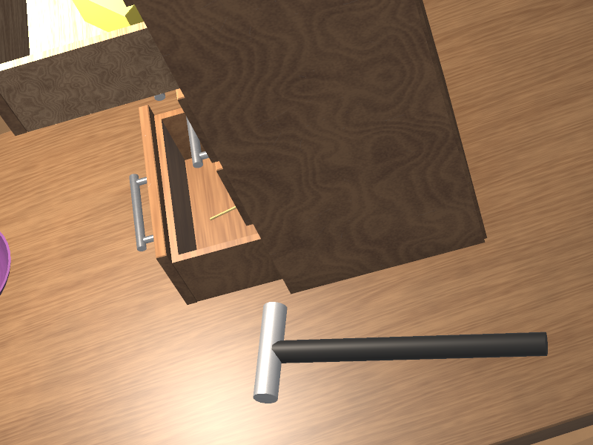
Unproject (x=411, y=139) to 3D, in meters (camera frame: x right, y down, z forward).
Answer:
(0.113, -0.082, 1.454)

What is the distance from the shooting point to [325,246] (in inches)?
62.73

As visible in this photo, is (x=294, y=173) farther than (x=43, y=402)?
No

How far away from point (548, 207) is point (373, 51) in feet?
1.292

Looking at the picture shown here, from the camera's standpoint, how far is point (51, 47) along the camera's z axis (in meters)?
1.426

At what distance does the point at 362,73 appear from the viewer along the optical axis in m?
1.358

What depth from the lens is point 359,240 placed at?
5.229 feet

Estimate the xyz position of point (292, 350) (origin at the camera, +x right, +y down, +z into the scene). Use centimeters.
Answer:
(-0.4, 13.8, 159.8)

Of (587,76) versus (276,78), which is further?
(587,76)

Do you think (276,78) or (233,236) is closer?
(276,78)

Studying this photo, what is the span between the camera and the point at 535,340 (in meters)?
1.531

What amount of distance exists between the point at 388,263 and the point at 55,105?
45.8cm

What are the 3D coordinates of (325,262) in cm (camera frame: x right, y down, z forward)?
(3.2, 4.4, 162.1)

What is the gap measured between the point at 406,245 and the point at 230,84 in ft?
1.179

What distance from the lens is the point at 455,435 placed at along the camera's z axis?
1527mm

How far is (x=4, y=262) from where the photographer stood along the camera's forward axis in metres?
1.763

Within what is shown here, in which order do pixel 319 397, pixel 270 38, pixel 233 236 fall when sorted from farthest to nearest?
pixel 233 236 → pixel 319 397 → pixel 270 38

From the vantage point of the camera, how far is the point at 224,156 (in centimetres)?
143.2

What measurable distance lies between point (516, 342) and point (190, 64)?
0.473 meters

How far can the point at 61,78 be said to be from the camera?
52.24 inches

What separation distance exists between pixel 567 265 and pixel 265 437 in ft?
1.226

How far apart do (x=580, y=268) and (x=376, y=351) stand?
0.238 m

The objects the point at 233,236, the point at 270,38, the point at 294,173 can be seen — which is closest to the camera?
the point at 270,38
